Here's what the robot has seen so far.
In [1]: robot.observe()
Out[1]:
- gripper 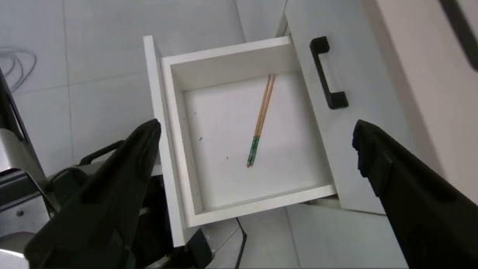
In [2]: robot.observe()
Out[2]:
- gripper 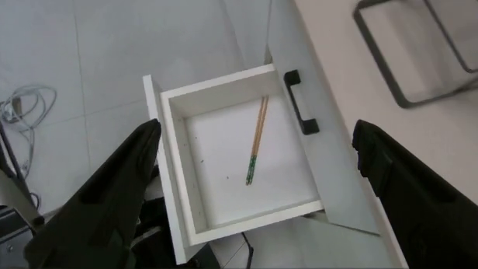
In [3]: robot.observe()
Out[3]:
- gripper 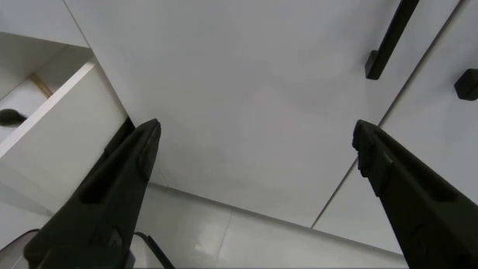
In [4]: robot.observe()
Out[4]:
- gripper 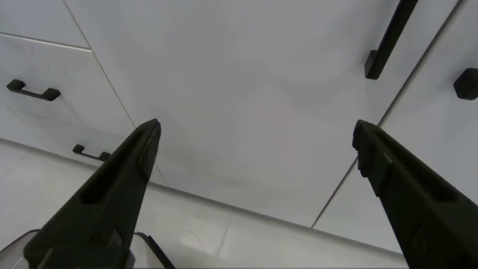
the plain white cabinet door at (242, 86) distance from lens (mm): 322
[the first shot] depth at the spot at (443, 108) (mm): 196
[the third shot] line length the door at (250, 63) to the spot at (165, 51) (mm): 110
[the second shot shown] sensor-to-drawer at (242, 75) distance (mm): 577
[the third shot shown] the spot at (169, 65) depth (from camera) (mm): 333
